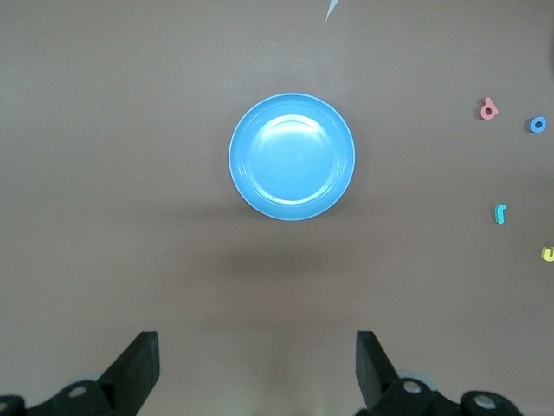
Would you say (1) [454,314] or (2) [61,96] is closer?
(2) [61,96]

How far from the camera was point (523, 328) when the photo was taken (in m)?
0.621

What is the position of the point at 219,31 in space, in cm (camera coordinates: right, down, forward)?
(-9.1, -27.0, 50.1)

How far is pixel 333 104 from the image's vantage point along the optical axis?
0.528 meters

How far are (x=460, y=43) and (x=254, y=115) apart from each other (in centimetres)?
33.6

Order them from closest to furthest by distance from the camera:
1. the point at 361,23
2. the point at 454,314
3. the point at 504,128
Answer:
1. the point at 361,23
2. the point at 504,128
3. the point at 454,314

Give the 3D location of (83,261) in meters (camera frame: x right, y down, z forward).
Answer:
(-0.338, 0.085, 0.573)

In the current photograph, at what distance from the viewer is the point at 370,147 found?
544 mm

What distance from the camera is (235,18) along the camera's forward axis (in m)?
0.497

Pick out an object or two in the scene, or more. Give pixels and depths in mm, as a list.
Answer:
- blue plate (292, 156): 539 mm

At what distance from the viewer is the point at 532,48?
516 millimetres

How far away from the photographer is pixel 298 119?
20.70 inches

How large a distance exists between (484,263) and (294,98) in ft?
1.442

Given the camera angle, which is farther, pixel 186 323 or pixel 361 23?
pixel 186 323

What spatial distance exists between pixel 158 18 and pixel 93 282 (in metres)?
0.443

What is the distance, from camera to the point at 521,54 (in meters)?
0.518

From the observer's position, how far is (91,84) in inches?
20.18

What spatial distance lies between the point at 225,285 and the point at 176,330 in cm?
12.7
